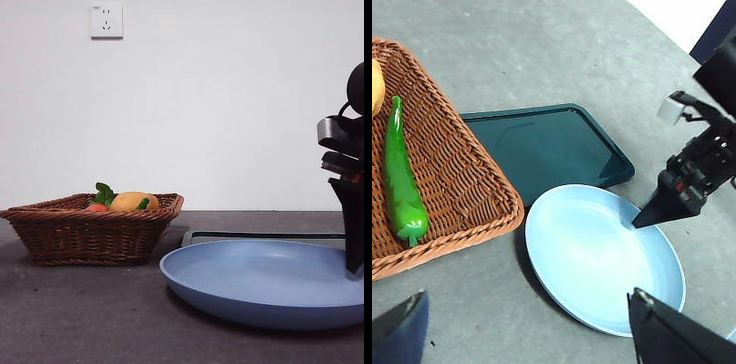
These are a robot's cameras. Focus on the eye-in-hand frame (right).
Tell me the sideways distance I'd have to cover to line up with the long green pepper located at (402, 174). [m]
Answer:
0.122 to the left
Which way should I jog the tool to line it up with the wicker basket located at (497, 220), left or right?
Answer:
left
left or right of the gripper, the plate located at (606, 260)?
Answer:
right
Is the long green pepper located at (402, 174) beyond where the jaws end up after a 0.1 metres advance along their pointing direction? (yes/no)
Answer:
Yes
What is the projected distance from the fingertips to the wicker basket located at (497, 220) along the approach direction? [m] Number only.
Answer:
0.238
